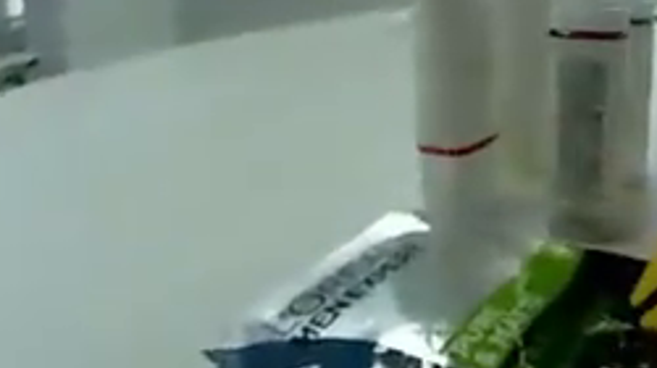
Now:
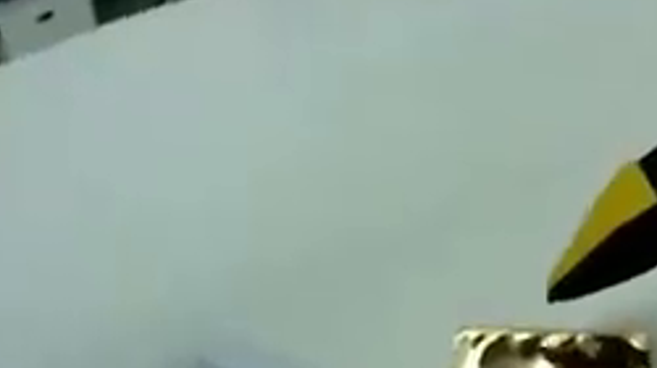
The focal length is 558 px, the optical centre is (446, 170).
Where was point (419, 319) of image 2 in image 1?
out of view
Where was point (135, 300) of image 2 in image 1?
out of view
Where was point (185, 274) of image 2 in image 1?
out of view
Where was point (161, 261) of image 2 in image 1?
out of view
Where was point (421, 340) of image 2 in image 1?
out of view
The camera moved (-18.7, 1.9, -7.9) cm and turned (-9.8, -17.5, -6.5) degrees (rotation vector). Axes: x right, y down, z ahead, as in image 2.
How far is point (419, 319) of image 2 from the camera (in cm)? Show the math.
Same point in image 1: out of view, so can't triangulate
Estimated depth: about 19.5 cm
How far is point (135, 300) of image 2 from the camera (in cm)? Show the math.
Same point in image 1: out of view, so can't triangulate
Estimated depth: about 20.7 cm
